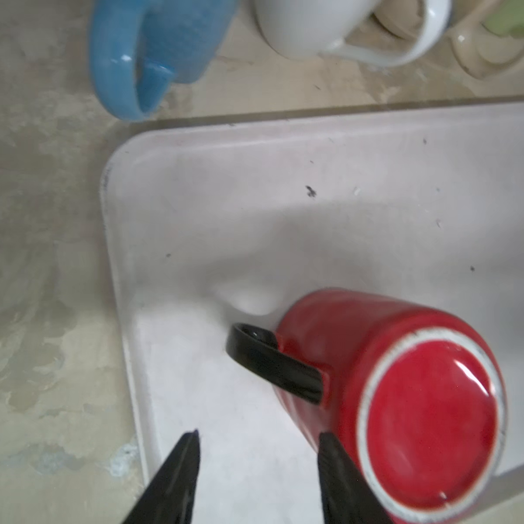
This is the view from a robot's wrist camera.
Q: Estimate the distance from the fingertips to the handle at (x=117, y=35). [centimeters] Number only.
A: 12.7
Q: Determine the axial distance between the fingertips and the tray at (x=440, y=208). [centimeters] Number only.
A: 13.6
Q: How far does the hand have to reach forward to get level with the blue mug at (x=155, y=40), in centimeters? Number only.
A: 9.5
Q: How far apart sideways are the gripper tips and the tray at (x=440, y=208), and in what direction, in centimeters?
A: right by 12.6
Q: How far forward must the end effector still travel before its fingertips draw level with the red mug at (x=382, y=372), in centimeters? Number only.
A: 1.6
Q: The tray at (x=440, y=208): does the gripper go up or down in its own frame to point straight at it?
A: up
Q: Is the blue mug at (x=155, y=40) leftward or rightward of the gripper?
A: left
